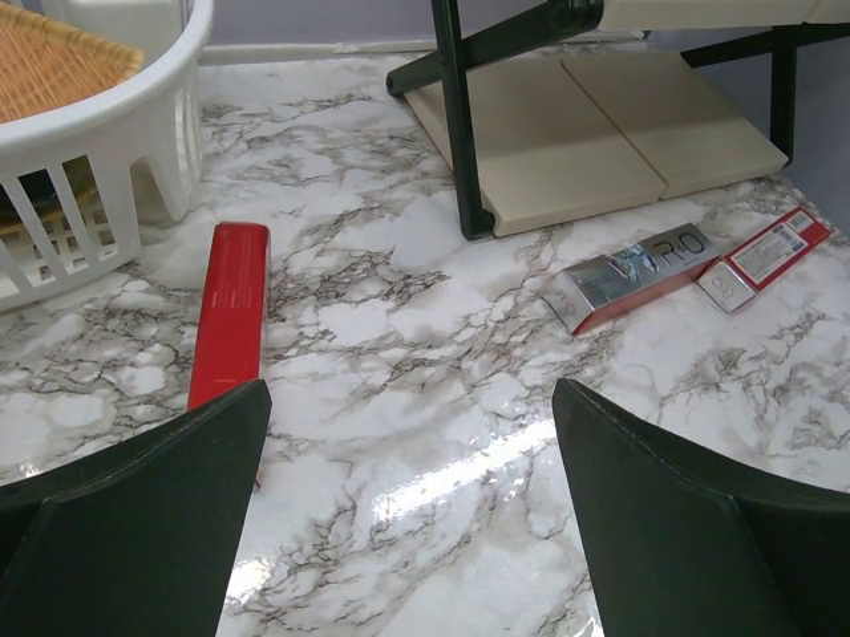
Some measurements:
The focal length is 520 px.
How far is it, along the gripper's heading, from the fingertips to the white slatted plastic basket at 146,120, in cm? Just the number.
21.5

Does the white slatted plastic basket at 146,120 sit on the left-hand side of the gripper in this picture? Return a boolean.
True

